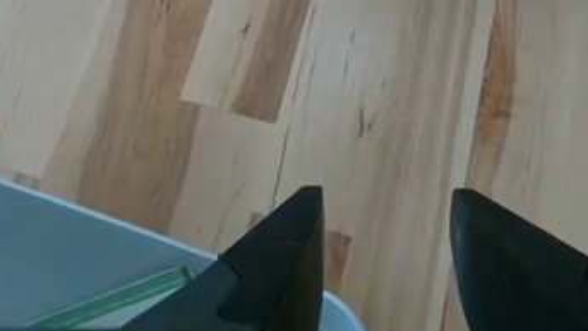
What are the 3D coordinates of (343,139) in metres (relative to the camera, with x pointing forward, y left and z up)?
(0.248, -0.023, 0.012)

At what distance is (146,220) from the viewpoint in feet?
0.792

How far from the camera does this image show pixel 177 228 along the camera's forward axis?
0.241 metres

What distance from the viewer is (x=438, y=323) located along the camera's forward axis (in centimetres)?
23.3

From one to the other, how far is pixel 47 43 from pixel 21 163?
0.055 metres

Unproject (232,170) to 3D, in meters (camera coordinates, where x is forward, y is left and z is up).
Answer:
(0.245, 0.026, -0.002)

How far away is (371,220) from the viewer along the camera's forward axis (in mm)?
241

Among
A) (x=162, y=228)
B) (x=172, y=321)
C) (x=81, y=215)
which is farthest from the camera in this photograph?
(x=162, y=228)

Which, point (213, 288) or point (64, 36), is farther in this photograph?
point (64, 36)

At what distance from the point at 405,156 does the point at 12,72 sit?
17.8 centimetres

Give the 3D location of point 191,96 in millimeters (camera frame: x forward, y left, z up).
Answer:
(251, 45, 31)

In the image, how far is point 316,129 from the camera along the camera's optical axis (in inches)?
9.79

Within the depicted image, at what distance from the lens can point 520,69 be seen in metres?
0.254

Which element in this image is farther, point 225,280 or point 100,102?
point 100,102

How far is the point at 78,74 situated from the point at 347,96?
120mm

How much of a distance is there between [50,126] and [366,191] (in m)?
0.139

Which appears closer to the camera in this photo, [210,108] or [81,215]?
[81,215]

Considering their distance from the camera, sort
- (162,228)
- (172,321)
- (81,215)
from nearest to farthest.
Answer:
(172,321) → (81,215) → (162,228)

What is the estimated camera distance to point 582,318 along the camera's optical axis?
6.0cm

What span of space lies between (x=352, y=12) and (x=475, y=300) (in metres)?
0.193

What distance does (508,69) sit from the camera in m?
0.254

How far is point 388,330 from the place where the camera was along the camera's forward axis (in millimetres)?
233

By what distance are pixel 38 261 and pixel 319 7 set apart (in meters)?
0.163
